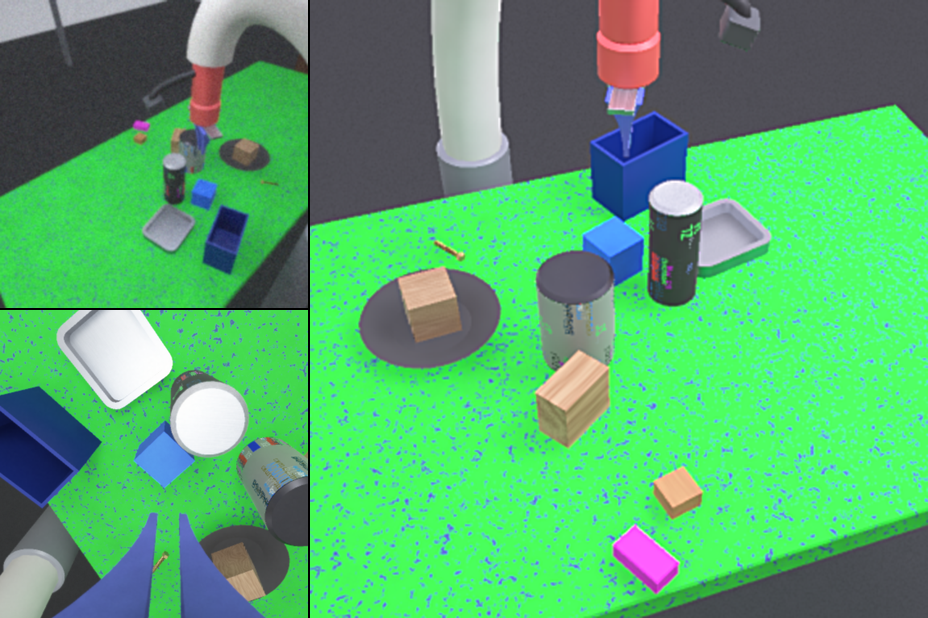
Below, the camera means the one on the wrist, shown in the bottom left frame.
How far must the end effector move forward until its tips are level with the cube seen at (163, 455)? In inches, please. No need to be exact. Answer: Approximately 5 in
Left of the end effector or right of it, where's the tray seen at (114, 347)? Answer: Left
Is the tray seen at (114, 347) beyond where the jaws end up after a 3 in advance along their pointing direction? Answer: Yes
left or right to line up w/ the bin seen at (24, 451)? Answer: Left
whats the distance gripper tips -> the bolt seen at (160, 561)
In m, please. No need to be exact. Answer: Approximately 0.25 m
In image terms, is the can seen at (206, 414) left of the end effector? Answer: No
